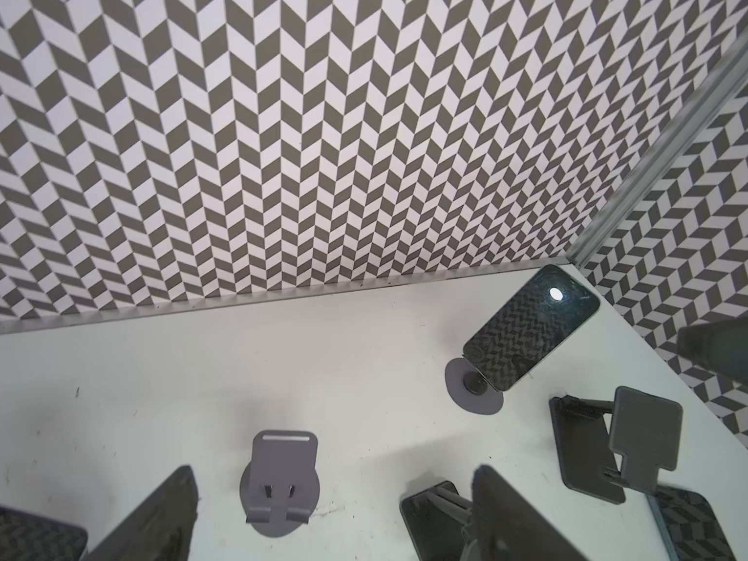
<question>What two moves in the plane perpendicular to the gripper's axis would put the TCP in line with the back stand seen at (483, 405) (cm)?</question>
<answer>You'd move 21.9 cm to the right and 24.4 cm down.</answer>
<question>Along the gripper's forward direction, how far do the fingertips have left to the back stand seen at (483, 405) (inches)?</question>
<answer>About 11.1 in.</answer>
